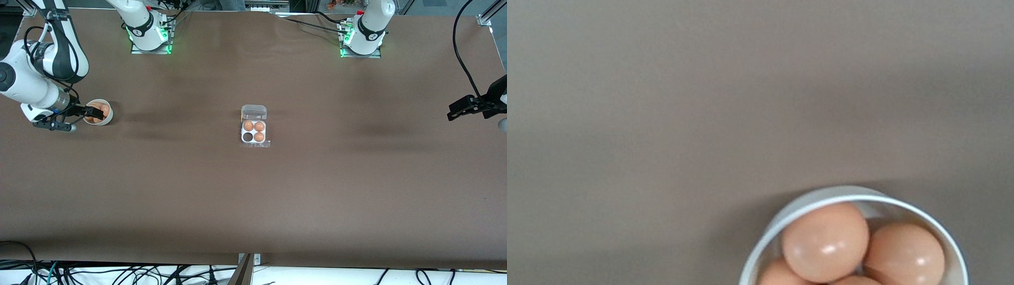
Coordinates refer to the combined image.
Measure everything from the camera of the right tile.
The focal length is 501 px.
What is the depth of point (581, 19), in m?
0.26
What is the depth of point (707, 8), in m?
0.26
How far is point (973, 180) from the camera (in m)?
0.28
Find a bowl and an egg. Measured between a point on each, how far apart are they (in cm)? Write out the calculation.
Bowl: pixel (751, 275), depth ≈ 26.5 cm
Egg: pixel (826, 240), depth ≈ 24.1 cm
Gap in the image plane ≈ 4.4 cm
Depth gap = 26.5 - 24.1 = 2.4 cm
Straight-line distance = √(gap in the image plane² + depth gap²) = √(4.4² + 2.4²) = 5.0 cm
